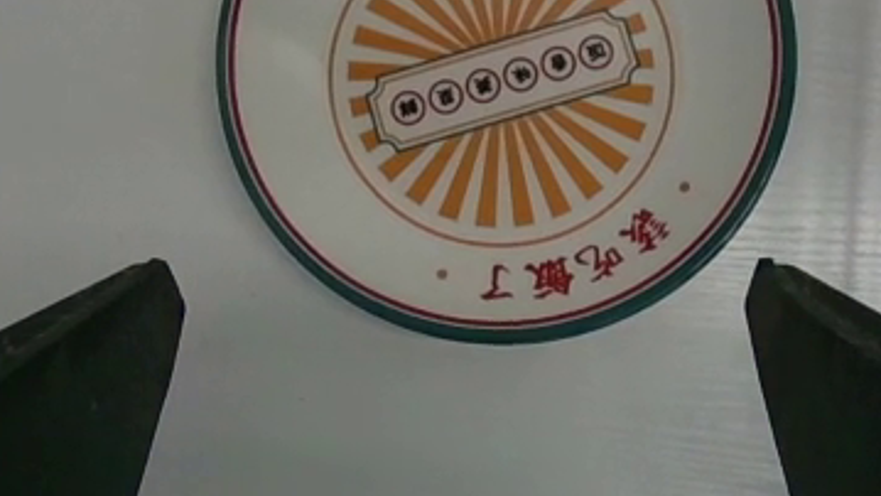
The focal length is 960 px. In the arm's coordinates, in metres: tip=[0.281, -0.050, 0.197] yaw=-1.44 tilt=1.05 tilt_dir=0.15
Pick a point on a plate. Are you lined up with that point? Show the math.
Plate: pixel (506, 45)
Going straight down, the gripper lands at: (495, 311)
Error right in the picture ≈ 0.005 m
Error up in the picture ≈ 0.096 m
Picture right, in the arm's axes = (cos(yaw), sin(yaw)) = (cos(-1.44), sin(-1.44)) = (0.130, -0.991)
Picture up, in the arm's axes = (-sin(yaw), cos(yaw)) = (0.991, 0.130)
Move = error right * picture right + error up * picture up = 0.005 * (0.130, -0.991) + 0.096 * (0.991, 0.130) = (0.096, 0.008) m
Goal = tip + move = (0.281, -0.050) + (0.096, 0.008) = (0.377, -0.042) m
Length of the move = sqrt(0.096^2 + 0.008^2) = 0.096 m
Lined up (within 0.02 m)? 0.096 >= 0.02, so no
